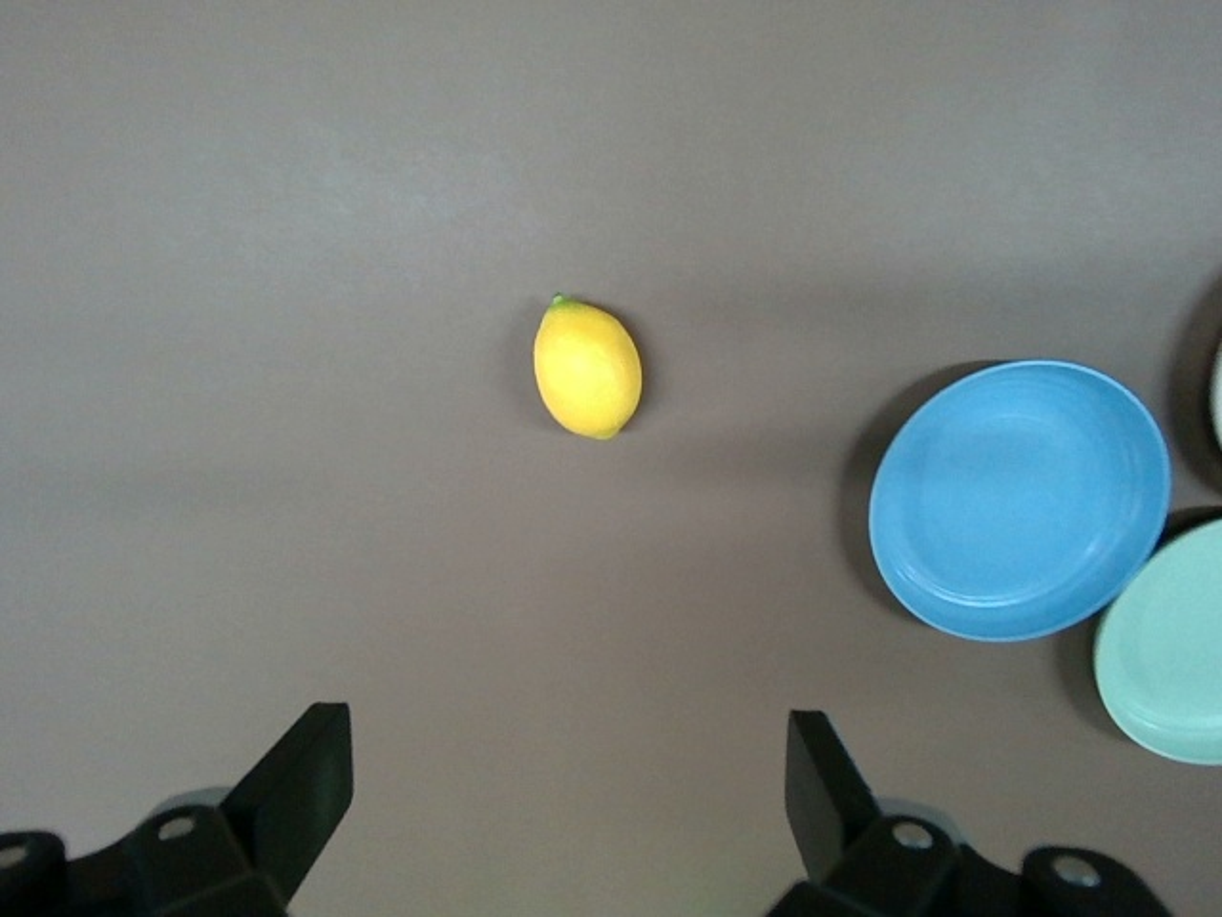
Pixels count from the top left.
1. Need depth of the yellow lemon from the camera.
I'd say 43.4 cm.
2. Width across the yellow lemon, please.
6.8 cm or so.
